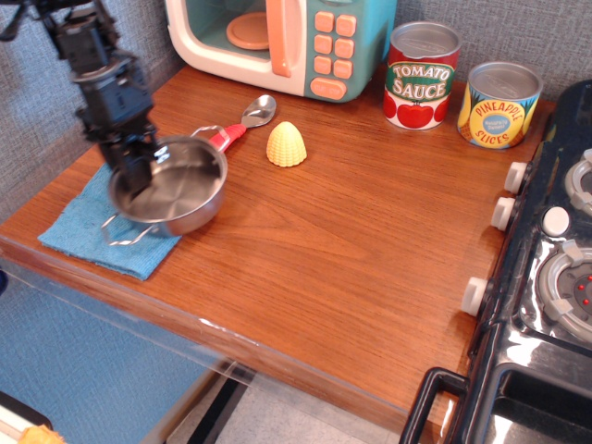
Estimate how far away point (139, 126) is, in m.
0.451
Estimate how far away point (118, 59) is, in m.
0.457
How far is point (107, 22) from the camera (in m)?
0.428
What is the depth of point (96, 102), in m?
0.448
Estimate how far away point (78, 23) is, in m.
0.426
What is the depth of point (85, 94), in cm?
45.1
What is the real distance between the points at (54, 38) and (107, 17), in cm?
4.3
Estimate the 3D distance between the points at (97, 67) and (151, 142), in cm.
6.9
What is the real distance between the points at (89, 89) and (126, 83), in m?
0.029
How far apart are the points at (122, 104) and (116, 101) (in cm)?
0.7
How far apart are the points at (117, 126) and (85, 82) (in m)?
0.042
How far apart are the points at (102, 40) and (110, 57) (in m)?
0.019
